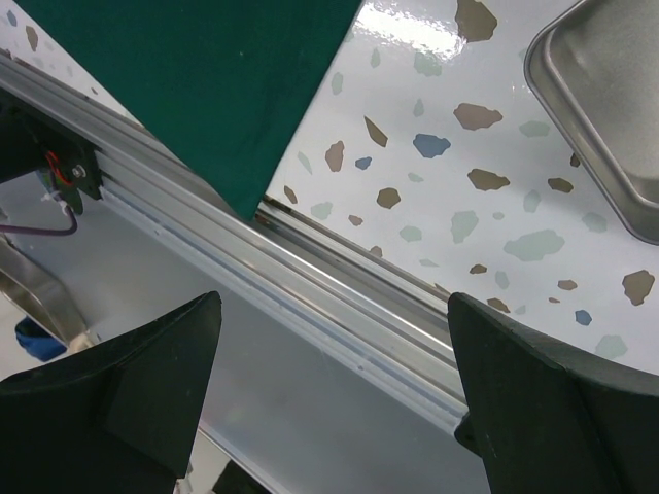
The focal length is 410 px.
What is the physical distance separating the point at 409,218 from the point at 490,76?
0.09 meters

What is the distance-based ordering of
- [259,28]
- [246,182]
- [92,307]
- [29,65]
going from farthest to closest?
[92,307], [29,65], [246,182], [259,28]

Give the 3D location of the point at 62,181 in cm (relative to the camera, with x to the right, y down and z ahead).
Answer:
(-31.7, -8.3, 46.1)

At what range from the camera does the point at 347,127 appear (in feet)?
0.72

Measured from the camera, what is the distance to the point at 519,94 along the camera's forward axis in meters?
0.17

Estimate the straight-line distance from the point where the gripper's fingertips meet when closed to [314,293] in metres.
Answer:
0.17

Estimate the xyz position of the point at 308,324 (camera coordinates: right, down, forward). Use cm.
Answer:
(-2.5, 6.0, 34.2)

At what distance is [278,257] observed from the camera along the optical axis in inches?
12.71

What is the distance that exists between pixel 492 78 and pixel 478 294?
0.12 metres

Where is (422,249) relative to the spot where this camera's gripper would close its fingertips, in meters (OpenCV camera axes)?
(0.051, -0.020, 0.089)

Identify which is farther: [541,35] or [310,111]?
[310,111]

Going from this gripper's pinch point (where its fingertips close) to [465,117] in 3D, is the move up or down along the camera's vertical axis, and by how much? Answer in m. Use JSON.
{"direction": "up", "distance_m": 0.080}

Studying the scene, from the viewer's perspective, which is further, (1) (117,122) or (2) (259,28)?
(1) (117,122)

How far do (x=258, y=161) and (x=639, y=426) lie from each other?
252mm

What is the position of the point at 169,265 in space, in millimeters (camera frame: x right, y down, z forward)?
(-183, 13, 438)

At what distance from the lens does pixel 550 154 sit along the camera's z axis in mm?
172

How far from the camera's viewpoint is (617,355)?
0.20 meters

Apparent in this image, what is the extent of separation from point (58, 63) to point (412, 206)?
343mm

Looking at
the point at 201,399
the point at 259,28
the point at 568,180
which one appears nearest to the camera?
the point at 201,399

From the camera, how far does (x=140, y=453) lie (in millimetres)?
89

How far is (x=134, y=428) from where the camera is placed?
86 millimetres

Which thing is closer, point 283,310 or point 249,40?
point 249,40

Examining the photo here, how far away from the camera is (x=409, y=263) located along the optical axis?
0.820 ft

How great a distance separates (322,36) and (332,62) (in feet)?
0.04

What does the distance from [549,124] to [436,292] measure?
0.12 meters

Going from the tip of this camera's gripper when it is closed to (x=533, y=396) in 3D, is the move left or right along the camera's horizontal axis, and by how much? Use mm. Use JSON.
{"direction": "right", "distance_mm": 43}

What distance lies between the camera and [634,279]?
0.18 metres
